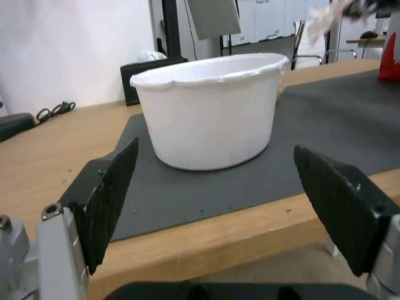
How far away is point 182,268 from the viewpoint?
18.4 centimetres

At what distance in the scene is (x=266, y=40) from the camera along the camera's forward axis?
9.401 ft

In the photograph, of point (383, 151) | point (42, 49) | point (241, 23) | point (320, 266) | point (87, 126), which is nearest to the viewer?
point (383, 151)

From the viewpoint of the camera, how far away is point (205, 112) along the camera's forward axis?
22.4cm

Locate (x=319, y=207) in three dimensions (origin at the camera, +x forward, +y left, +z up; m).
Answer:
(0.103, -0.061, -0.022)

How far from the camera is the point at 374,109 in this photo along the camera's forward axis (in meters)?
0.370

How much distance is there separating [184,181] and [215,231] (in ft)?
0.259

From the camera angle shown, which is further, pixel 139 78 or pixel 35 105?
pixel 35 105

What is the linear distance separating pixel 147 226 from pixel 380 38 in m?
1.884

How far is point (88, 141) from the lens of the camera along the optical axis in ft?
1.423

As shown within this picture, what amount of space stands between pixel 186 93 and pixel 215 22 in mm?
1819

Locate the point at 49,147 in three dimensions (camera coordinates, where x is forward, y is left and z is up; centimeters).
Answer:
(43.0, 32.5, 0.3)

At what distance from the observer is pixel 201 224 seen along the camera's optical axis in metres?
0.200

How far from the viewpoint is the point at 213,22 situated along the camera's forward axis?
1.848 m

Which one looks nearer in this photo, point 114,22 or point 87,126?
point 87,126

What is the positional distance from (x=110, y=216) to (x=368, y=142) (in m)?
0.333

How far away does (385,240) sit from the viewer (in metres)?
0.072
